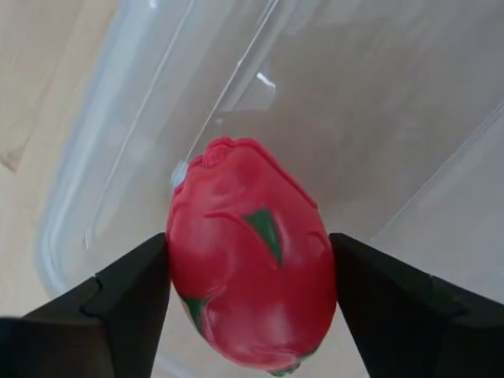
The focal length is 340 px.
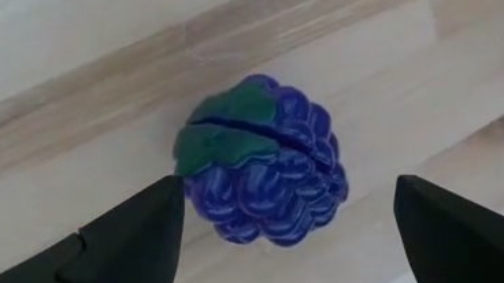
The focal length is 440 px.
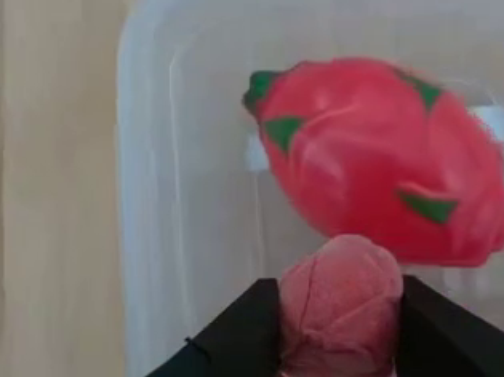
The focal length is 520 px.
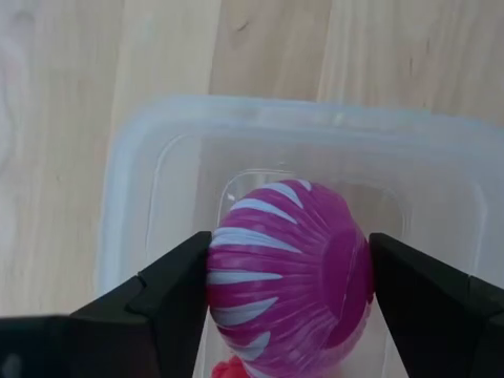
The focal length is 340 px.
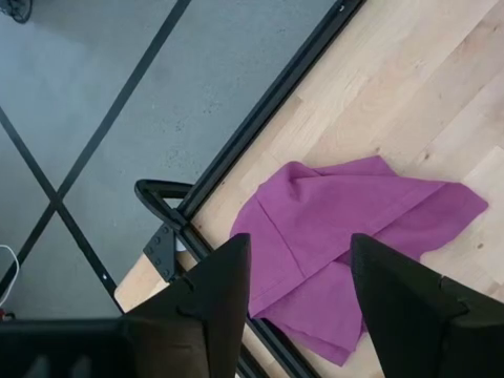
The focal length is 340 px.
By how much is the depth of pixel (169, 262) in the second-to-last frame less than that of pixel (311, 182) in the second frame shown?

4.4 centimeters

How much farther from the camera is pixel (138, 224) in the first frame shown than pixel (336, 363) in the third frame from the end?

5.9 centimeters

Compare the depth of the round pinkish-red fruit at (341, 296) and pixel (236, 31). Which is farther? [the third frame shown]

pixel (236, 31)

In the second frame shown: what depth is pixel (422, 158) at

19.1 centimeters

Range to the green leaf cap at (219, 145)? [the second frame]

12.4 centimeters

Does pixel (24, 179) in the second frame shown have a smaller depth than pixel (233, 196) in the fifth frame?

yes

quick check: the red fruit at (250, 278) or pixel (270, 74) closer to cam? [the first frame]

the red fruit at (250, 278)

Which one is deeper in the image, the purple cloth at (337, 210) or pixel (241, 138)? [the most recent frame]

pixel (241, 138)

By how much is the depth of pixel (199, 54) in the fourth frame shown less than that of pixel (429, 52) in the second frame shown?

2.5 centimeters

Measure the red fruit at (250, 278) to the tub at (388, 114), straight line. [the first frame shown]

7.7 centimeters

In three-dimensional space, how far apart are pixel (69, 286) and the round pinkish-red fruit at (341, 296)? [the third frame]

11.5 centimeters

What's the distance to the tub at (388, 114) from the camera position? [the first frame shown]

12.2 centimeters

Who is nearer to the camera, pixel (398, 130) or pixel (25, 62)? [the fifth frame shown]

pixel (398, 130)

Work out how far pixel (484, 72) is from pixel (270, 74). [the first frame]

6.8 centimeters

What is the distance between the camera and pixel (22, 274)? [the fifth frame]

209.0 centimeters

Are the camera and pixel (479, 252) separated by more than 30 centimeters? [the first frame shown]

no

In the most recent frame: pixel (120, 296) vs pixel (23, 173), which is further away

pixel (23, 173)

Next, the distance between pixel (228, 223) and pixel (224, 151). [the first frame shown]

2.2 centimeters

